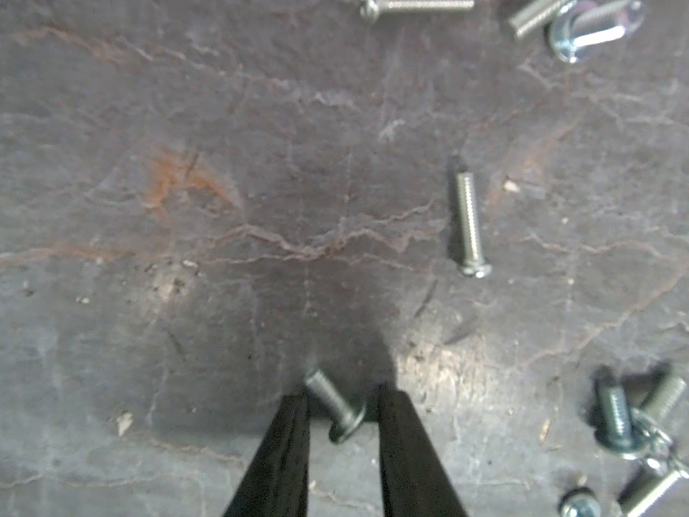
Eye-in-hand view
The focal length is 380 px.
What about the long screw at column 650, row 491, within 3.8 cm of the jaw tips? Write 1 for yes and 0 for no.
0
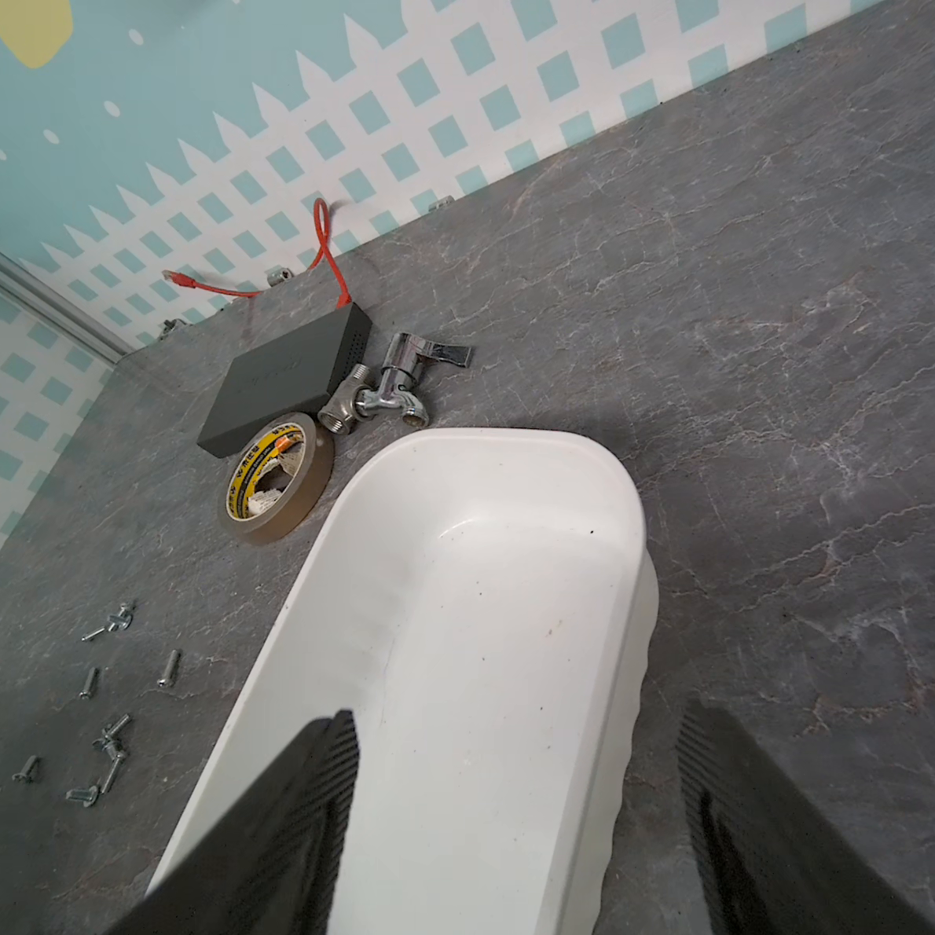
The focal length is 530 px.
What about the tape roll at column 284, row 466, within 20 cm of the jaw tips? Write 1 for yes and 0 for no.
0
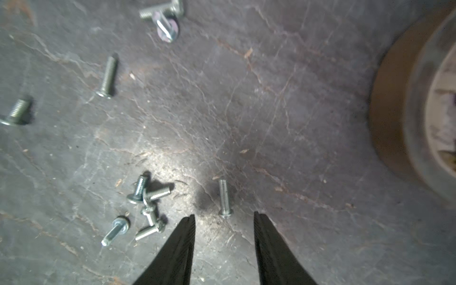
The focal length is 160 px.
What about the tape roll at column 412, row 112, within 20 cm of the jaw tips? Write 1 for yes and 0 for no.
1
